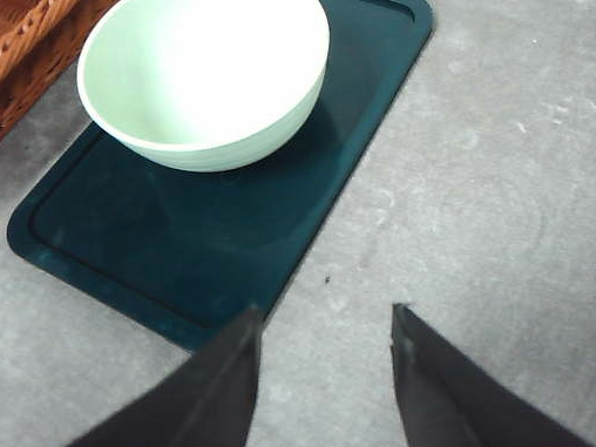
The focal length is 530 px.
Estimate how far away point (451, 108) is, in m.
0.32
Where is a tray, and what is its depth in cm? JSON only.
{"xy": [177, 249], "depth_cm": 28.8}
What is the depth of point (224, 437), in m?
0.09
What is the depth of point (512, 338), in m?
0.25
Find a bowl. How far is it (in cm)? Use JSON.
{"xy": [201, 70], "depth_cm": 33.4}
